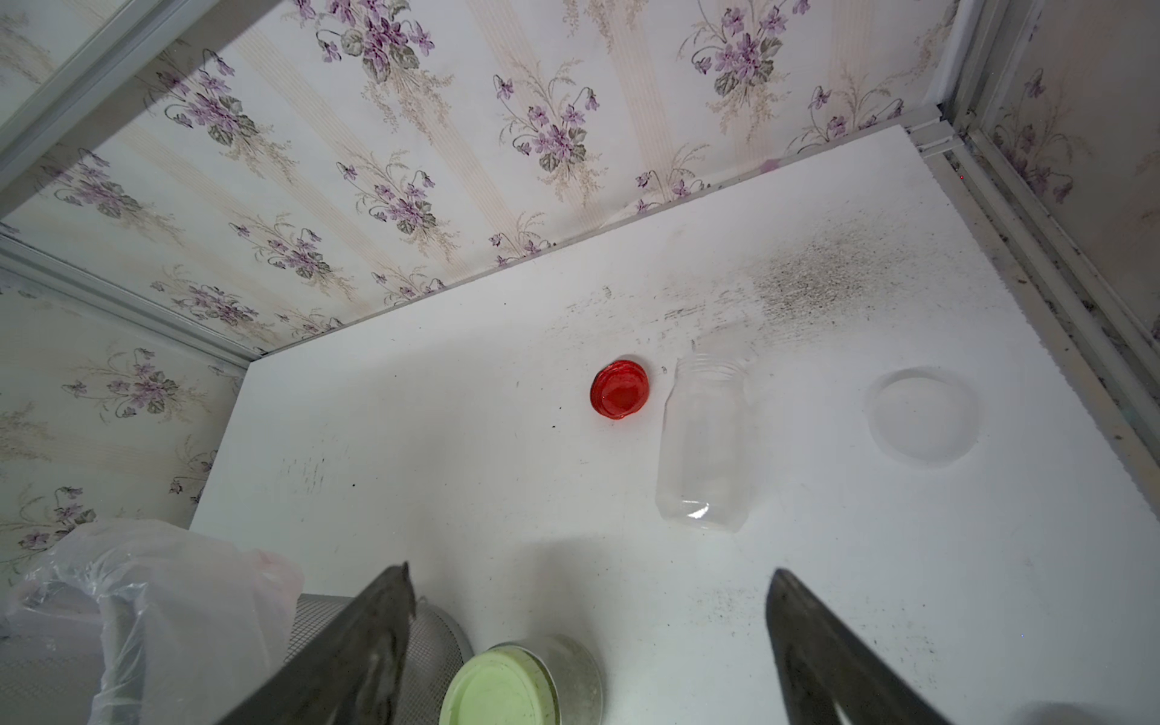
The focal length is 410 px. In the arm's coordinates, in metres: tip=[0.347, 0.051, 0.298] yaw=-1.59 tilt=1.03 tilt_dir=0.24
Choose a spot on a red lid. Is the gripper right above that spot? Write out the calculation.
Red lid: pixel (618, 394)
Spot straight below the gripper: (729, 600)
Offset right in the image ≈ -0.085 m
Offset up in the image ≈ 0.182 m
Image right, in the arm's axes = (cos(yaw), sin(yaw)) = (cos(-1.59), sin(-1.59)) = (-0.019, -1.000)
Image up, in the arm's axes = (-sin(yaw), cos(yaw)) = (1.000, -0.019)
Move = offset right × image right + offset up × image up = -0.085 × (-0.019, -1.000) + 0.182 × (1.000, -0.019) = (0.184, 0.082) m
Goal = tip + move = (0.347, 0.051) + (0.184, 0.082) = (0.531, 0.133) m
Length of the move = √(0.184² + 0.082²) = 0.201 m
Lined up (within 0.02 m)? 0.201 ≥ 0.02, so no
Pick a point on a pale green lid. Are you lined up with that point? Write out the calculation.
Pale green lid: pixel (501, 690)
Spot straight below the gripper: (729, 600)
Offset right in the image ≈ -0.141 m
Offset up in the image ≈ -0.050 m
Image right, in the arm's axes = (cos(yaw), sin(yaw)) = (cos(-1.59), sin(-1.59)) = (-0.019, -1.000)
Image up, in the arm's axes = (-sin(yaw), cos(yaw)) = (1.000, -0.019)
Move = offset right × image right + offset up × image up = -0.141 × (-0.019, -1.000) + (-0.050) × (1.000, -0.019) = (-0.047, 0.142) m
Goal = tip + move = (0.347, 0.051) + (-0.047, 0.142) = (0.300, 0.193) m
Length of the move = √((-0.047)² + 0.142²) = 0.150 m
Lined up (within 0.02 m)? 0.150 ≥ 0.02, so no
